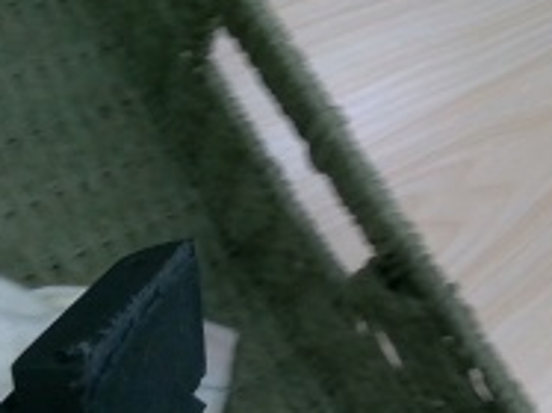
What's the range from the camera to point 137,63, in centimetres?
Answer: 27.0 cm
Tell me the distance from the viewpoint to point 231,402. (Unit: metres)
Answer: 0.235 m
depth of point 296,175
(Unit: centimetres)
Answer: 28.3 cm
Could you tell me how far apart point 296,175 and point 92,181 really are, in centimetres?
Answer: 8.2 cm
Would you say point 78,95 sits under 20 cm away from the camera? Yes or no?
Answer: No
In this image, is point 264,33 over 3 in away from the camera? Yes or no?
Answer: Yes
